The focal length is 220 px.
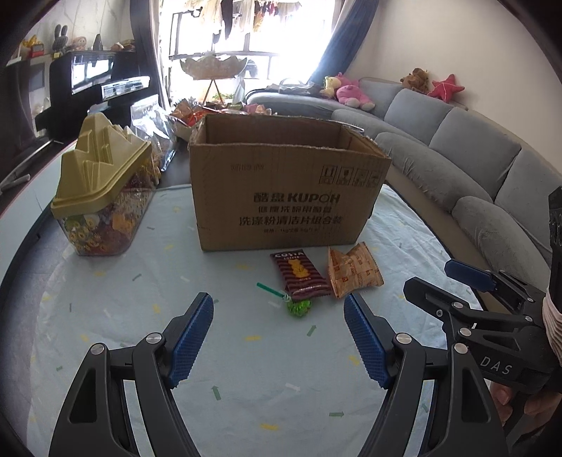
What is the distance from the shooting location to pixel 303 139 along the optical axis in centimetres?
33.3

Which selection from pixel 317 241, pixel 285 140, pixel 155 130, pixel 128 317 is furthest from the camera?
pixel 155 130

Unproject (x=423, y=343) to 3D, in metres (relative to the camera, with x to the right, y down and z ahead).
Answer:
(0.184, 0.132, 0.205)

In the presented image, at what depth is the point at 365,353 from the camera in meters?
0.078

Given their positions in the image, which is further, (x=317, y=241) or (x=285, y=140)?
(x=285, y=140)

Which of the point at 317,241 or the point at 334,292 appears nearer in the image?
the point at 334,292

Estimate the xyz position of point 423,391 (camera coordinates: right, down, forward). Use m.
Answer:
(0.166, 0.174, 0.157)

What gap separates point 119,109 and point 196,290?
206.6cm

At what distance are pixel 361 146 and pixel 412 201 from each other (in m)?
0.919

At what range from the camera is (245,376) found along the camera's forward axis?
0.173 m

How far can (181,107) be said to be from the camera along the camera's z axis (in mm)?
446

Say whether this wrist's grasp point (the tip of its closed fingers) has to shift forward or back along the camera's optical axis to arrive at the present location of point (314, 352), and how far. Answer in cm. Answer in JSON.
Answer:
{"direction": "forward", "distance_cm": 6.8}

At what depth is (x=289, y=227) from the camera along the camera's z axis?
0.275 meters

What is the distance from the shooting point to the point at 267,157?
0.200 meters

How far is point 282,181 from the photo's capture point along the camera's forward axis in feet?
0.729

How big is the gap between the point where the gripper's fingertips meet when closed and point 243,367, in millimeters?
107

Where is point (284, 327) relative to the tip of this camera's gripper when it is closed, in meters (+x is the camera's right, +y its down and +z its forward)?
(0.007, 0.060, 0.087)

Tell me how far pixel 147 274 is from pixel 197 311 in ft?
0.656

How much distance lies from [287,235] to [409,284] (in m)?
0.177

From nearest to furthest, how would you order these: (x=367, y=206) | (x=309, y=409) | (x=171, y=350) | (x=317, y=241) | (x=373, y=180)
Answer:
(x=171, y=350)
(x=309, y=409)
(x=373, y=180)
(x=367, y=206)
(x=317, y=241)

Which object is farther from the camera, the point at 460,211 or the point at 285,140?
the point at 460,211

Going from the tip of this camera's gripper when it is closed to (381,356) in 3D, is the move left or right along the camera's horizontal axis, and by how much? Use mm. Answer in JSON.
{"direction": "right", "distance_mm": 38}

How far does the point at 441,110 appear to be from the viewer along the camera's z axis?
114.1cm

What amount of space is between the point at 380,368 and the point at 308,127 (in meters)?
0.345

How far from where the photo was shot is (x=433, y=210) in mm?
842

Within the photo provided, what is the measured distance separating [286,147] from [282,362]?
0.210 metres

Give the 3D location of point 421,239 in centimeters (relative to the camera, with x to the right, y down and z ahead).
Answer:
(28.3, 0.1, 36.1)
